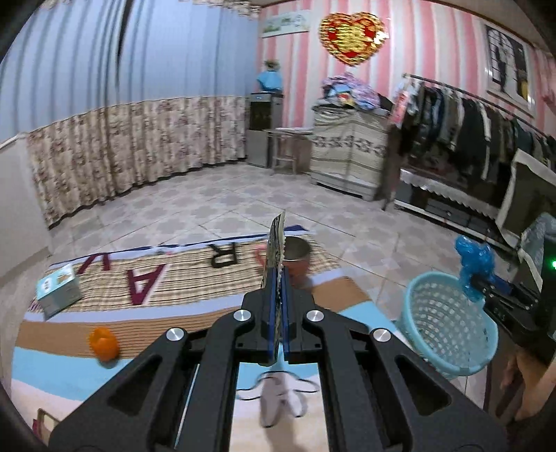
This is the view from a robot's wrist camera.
Operator: I'd like the distance from the camera to the point at (293, 186).
Robot: ~2.26 metres
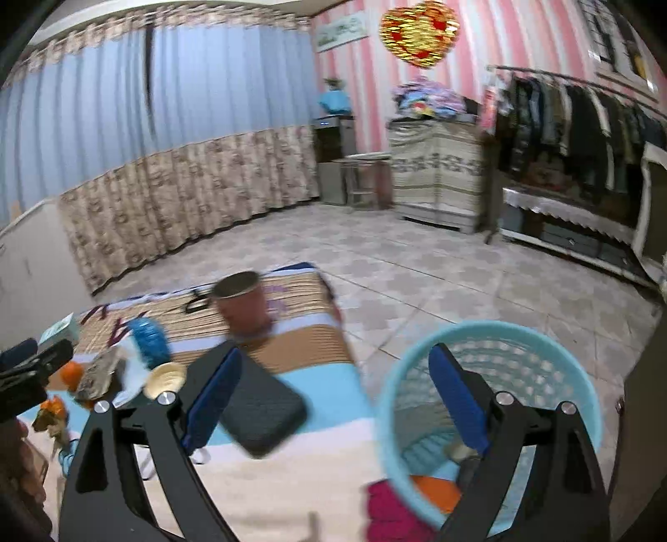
Operator: I'd like the distance from the camera to the point at (512, 94).
Robot: ~1.07 metres
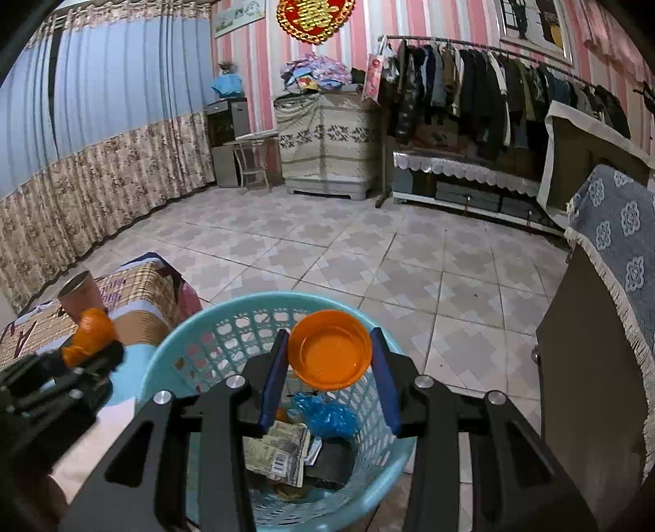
Operator: I'd like the distance from the camera to the point at (501, 137).
Robot: ~1.14 metres
